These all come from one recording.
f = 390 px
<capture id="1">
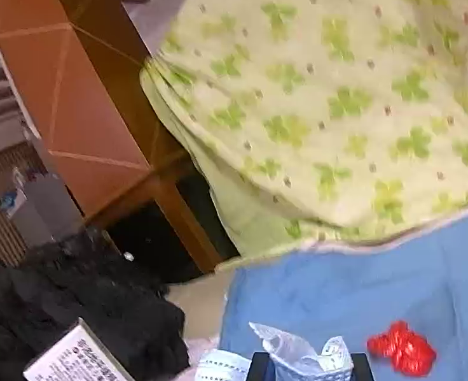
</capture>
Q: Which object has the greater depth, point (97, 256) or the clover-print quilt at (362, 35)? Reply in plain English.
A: Point (97, 256).
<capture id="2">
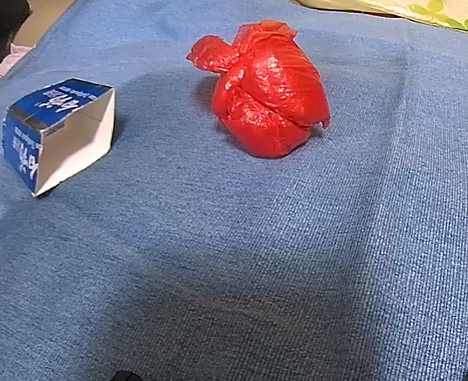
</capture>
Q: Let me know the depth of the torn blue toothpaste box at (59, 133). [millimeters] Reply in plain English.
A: 213 mm or so.
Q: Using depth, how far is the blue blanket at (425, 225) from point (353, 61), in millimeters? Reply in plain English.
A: About 214 mm apart.
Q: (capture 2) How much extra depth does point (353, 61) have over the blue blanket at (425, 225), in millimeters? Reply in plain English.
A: Looks like 171 mm.
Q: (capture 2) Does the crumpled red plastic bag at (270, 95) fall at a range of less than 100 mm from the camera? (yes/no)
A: No.
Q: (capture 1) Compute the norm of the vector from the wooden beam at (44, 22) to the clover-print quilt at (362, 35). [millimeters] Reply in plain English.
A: About 1068 mm, straight-line.
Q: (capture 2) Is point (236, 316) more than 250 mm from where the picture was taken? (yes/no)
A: No.
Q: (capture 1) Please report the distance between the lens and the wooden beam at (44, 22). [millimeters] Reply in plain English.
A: Roughly 1201 mm from the viewpoint.
